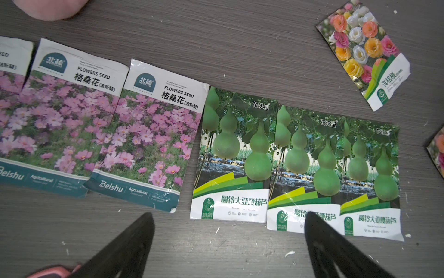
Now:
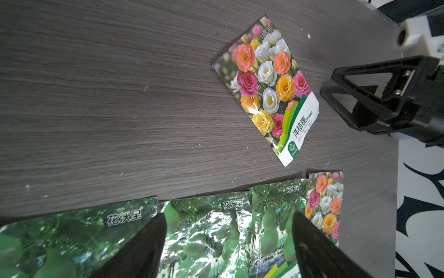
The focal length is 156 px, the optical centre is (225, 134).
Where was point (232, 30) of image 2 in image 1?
[329, 7]
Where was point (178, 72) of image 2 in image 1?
[294, 30]
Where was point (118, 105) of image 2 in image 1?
[263, 44]
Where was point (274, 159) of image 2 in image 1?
[363, 102]
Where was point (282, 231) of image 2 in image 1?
[372, 167]
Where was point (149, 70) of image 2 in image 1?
[279, 27]
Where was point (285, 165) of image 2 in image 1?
[374, 110]
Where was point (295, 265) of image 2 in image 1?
[388, 209]
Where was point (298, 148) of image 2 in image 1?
[388, 97]
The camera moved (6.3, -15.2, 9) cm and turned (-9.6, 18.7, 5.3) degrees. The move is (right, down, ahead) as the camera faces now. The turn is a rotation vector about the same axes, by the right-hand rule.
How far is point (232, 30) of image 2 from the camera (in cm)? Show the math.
Match in image 1: (329, 7)
Lens distortion: small, but non-square pixels can throw off triangulation
Depth by eye ≈ 18.8 cm
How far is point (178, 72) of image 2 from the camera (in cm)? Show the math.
Match in image 1: (294, 30)
Lens distortion: small, but non-square pixels can throw off triangulation
Depth by eye ≈ 16.1 cm
